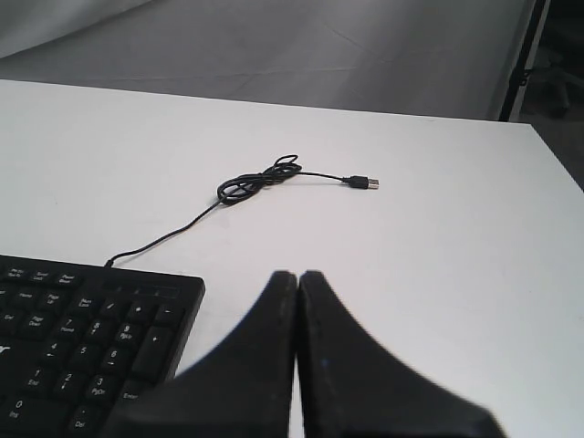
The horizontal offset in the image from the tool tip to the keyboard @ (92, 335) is thirteen centimetres left.
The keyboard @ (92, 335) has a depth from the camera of twenty-nine centimetres.
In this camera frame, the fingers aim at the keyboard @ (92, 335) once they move down.
